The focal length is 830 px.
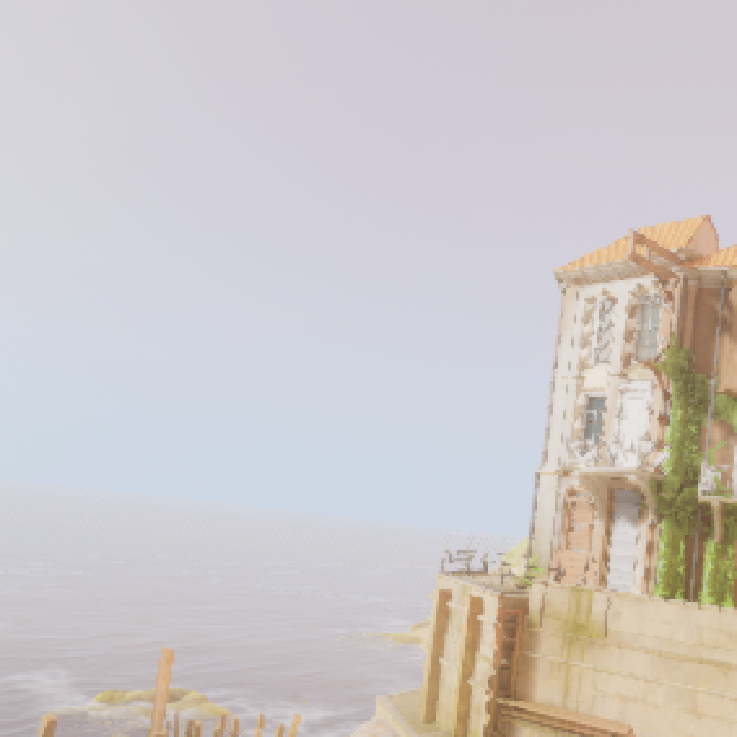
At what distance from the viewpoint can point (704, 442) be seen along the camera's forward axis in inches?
1105

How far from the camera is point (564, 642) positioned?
24.8 meters

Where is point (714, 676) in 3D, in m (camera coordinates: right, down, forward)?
(9.74, 8.68, 21.18)

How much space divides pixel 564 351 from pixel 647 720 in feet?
51.8

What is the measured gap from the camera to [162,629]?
229ft

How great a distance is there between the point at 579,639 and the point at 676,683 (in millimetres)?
3464

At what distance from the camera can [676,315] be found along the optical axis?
29430mm

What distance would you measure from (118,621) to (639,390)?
5560 centimetres

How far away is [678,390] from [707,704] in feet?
38.2

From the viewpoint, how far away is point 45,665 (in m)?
52.5

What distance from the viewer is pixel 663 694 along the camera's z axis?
72.6 feet

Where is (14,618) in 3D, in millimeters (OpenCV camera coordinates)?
(-26581, 19920, 69177)

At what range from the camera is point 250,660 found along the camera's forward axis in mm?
58901

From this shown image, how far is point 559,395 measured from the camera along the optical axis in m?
33.3

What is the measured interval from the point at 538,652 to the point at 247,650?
1653 inches

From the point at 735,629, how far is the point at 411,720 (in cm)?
1446

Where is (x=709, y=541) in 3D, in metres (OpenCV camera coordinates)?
(11.89, 6.00, 26.75)

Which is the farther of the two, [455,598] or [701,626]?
[455,598]

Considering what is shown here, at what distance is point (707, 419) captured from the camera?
28.1 metres
